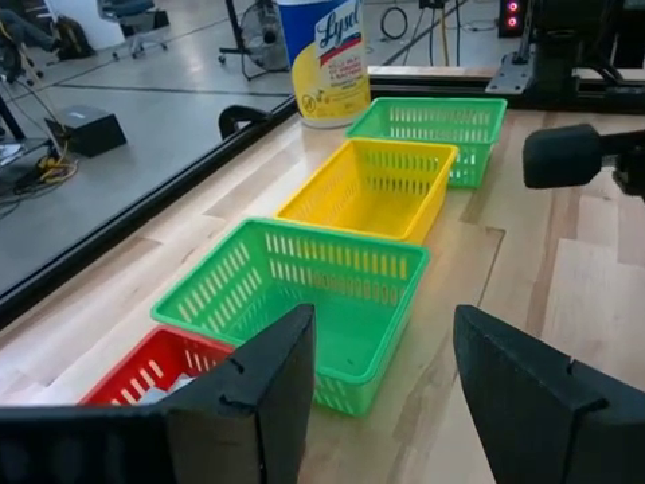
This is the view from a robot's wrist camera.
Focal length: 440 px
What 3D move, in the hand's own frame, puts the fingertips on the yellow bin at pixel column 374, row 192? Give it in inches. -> right by 0.7, then down by 1.8, then forward by 13.6
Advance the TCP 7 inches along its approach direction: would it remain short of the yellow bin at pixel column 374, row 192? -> yes
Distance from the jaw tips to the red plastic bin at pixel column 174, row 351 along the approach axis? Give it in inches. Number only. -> 5.1
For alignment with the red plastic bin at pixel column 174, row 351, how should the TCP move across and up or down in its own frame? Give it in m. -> left by 0.115, then down by 0.094
